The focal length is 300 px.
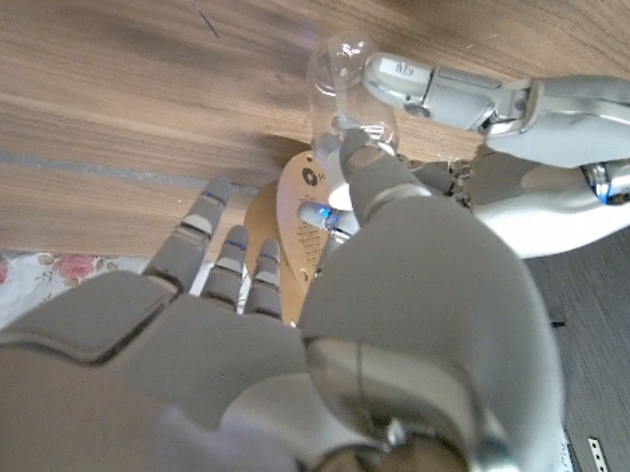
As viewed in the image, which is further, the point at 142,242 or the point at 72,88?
the point at 142,242

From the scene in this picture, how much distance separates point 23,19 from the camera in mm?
199

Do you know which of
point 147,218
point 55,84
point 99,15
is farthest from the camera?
point 147,218

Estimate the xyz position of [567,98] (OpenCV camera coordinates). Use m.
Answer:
(0.118, -0.060, 0.151)

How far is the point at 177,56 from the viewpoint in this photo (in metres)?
0.240

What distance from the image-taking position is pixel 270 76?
0.880 feet

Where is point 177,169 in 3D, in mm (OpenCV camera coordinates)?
(-168, -74, 351)

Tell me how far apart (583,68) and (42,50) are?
48.0 centimetres

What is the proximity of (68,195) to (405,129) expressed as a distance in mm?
423

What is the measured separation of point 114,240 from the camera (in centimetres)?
47.1

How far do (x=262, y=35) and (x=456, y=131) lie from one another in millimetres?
248

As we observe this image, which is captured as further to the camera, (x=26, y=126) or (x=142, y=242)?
(x=142, y=242)

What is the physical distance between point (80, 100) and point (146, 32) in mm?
96

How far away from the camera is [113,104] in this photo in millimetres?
266

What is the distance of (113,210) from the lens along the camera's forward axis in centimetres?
40.3

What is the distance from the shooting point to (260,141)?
0.333m

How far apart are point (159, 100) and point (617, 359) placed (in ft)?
7.254

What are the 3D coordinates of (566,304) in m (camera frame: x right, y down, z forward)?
(1.361, 0.348, 1.715)

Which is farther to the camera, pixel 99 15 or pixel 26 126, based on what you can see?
pixel 26 126

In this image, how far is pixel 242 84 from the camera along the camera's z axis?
0.887 feet

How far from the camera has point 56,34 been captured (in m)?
0.211

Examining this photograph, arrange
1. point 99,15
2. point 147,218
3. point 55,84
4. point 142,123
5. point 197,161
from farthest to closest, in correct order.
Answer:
point 147,218 > point 197,161 > point 142,123 > point 55,84 > point 99,15

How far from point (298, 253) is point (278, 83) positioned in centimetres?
14.5
